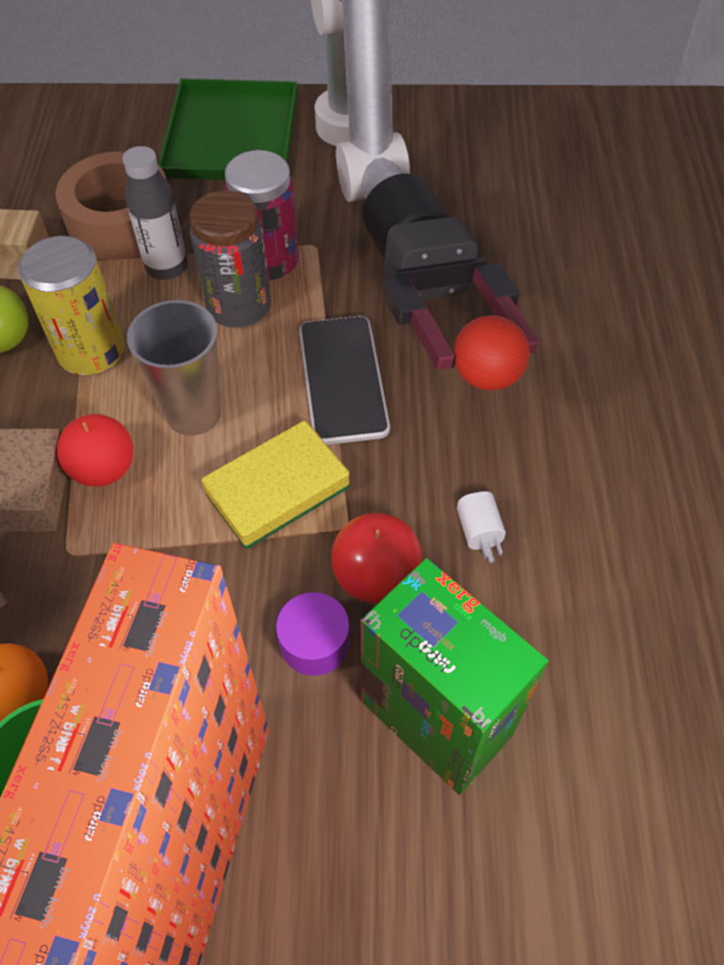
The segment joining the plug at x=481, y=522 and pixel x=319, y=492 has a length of 0.139 meters.
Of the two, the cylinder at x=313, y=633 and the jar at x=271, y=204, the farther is the jar.
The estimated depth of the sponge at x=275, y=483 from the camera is 0.771 meters.
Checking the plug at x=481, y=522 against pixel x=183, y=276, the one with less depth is the plug at x=481, y=522.
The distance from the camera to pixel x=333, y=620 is 0.698 meters.
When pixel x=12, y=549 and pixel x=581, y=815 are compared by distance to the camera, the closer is pixel x=581, y=815.
